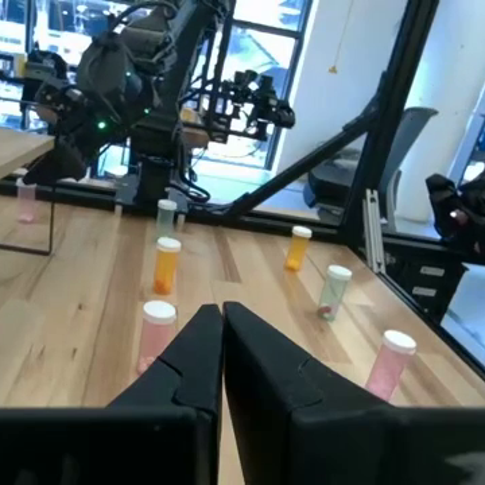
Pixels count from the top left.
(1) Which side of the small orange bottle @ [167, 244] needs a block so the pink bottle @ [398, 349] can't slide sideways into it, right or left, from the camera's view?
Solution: Right
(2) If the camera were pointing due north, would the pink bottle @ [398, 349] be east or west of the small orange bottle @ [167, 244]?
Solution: East
